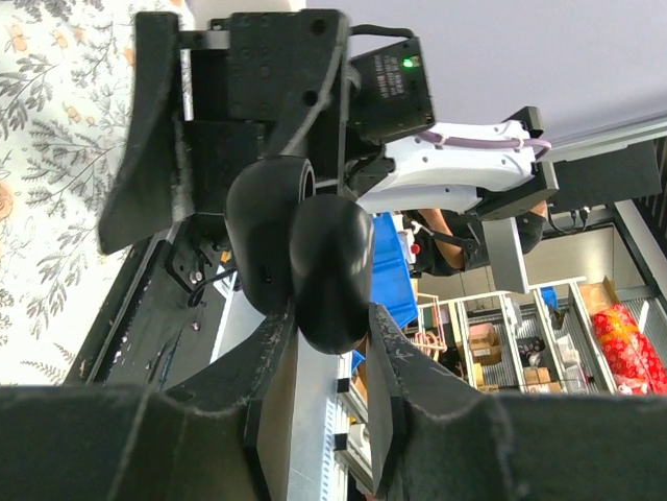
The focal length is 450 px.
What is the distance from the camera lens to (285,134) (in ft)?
0.619

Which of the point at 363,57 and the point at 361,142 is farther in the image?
the point at 361,142

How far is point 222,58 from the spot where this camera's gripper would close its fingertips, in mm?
160

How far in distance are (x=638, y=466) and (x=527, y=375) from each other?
4.249 metres

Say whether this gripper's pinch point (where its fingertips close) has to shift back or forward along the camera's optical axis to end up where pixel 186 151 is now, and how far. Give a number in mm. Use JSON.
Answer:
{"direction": "forward", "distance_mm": 79}

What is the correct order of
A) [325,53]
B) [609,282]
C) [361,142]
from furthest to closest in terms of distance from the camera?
1. [609,282]
2. [361,142]
3. [325,53]

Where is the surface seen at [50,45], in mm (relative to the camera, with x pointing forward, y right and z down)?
(388, -245, -178)

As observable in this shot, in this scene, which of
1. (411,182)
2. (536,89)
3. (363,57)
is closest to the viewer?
(363,57)

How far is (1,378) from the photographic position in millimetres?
291

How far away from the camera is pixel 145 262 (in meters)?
0.445

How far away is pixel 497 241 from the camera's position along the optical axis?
1081 millimetres

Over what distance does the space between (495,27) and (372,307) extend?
0.674m

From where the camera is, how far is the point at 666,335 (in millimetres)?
3828

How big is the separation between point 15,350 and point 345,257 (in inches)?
11.64

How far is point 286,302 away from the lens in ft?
0.477

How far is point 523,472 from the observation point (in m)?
0.032

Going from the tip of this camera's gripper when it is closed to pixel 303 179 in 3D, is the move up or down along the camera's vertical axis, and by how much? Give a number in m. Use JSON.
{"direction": "up", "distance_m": 0.040}

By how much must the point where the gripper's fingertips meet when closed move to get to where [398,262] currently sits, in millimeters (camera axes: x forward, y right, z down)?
(770, 135, 4)

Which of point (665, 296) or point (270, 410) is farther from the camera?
point (665, 296)

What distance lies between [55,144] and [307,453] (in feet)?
1.793

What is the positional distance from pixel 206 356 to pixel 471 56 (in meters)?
0.588

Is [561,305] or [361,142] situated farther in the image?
[561,305]

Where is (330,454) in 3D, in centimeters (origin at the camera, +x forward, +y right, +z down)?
(76.7, -0.4, 35.2)

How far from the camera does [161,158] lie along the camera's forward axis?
0.675 feet

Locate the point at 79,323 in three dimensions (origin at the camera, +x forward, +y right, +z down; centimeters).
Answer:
(35.6, -20.3, 5.8)

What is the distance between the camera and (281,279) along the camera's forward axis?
0.140 metres

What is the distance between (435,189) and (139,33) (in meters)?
0.345
